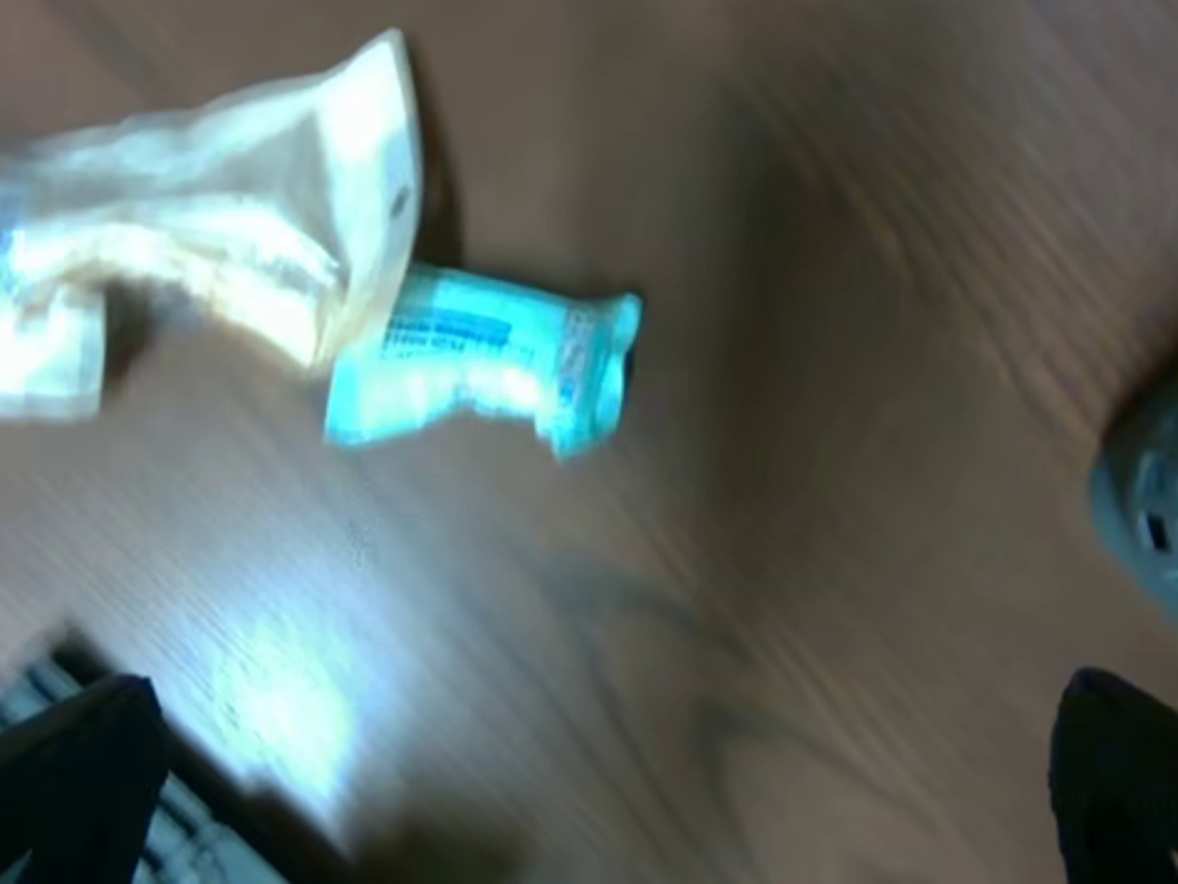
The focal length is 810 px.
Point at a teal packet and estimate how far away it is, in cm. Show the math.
Location: (498, 350)
Edge pixels: (348, 350), (622, 390)
Size in the image = sqrt((622 - 348)**2 + (390 - 350)**2) = 277 px
True size ~ 11.4 cm
Distance from the camera = focal length * true size / size in the image = 810 * 11.4 / 277 = 33.3 cm
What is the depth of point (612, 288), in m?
0.375
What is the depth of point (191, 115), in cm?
35.9
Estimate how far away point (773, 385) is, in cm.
38.0
